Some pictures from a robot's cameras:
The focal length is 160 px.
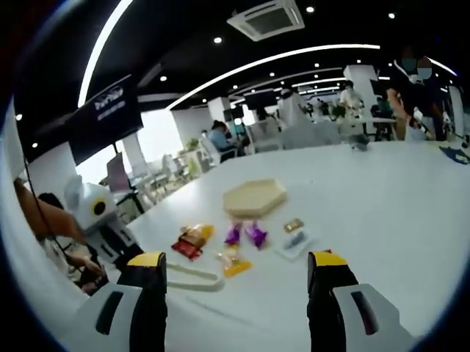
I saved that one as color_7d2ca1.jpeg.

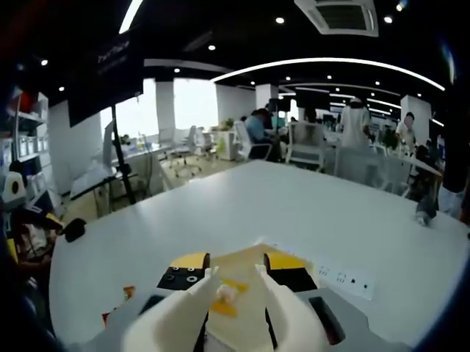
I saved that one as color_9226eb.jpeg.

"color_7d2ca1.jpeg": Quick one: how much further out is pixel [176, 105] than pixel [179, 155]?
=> 79.7 centimetres
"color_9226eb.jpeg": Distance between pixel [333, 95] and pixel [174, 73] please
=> 590.3 centimetres
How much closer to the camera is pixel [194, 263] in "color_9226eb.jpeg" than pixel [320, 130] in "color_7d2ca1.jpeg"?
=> 99.1 centimetres
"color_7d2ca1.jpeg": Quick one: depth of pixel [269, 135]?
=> 217.3 centimetres
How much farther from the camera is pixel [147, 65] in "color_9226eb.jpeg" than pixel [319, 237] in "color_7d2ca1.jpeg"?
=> 234.0 centimetres
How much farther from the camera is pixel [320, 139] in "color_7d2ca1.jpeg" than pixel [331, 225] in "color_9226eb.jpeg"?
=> 71.5 centimetres
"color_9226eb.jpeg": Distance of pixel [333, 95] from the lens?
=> 464.5 centimetres
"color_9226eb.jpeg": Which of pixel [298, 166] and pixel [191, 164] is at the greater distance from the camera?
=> pixel [191, 164]
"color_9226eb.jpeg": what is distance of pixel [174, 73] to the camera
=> 376.1 centimetres
